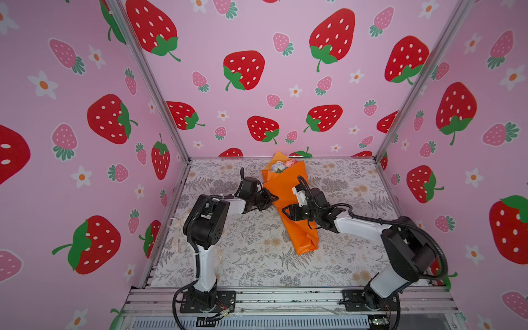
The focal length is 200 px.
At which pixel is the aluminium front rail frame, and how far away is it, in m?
(148, 307), 0.750 m
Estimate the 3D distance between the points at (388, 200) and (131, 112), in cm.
124.2
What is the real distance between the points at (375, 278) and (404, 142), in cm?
74.4
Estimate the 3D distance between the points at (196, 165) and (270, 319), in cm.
88.5
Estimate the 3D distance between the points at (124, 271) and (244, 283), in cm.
45.7
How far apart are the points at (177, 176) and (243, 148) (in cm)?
42.7
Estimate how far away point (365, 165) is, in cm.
121.1
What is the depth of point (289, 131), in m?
1.140
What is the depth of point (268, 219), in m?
0.981
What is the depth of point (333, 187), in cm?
110.5
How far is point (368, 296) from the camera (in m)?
0.662
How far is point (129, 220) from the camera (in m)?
0.776
